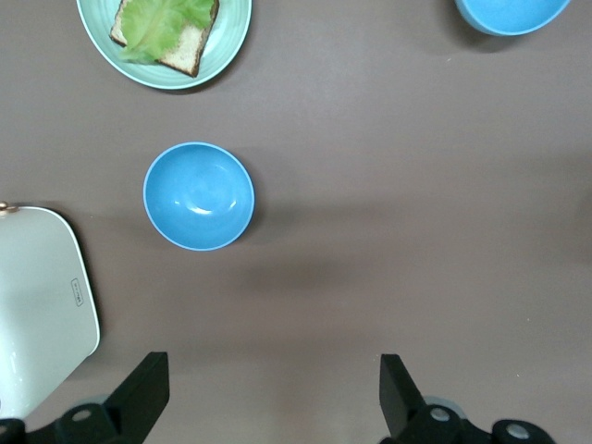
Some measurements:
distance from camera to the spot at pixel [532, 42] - 18 inches
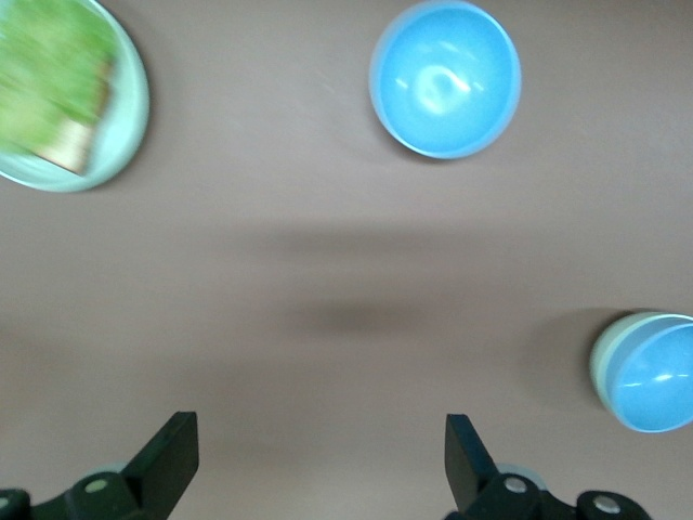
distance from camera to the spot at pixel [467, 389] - 20 inches
